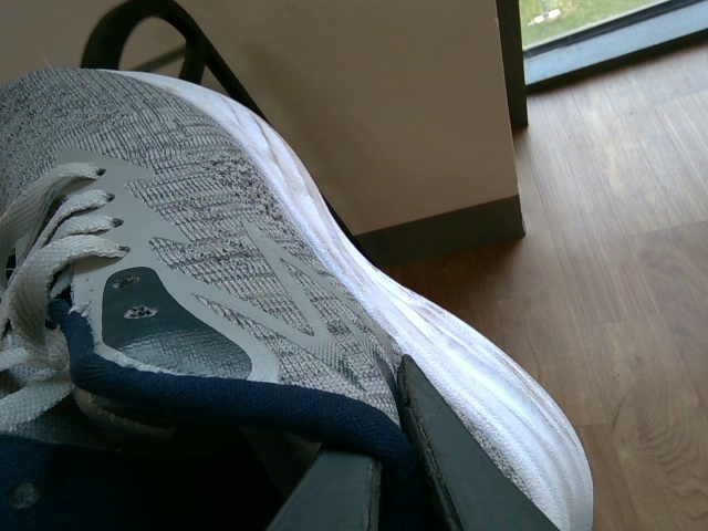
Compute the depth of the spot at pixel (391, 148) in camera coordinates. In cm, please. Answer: Roughly 52.4 cm from the viewpoint.
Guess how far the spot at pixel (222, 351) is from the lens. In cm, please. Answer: 7.3 cm, roughly.
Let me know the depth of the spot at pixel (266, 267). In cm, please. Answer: Looks like 9.9 cm.
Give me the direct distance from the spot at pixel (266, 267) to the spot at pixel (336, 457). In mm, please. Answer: Close to 47 mm.
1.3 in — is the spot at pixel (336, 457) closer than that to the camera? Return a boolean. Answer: false
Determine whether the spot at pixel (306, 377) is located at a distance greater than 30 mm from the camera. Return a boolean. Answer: true
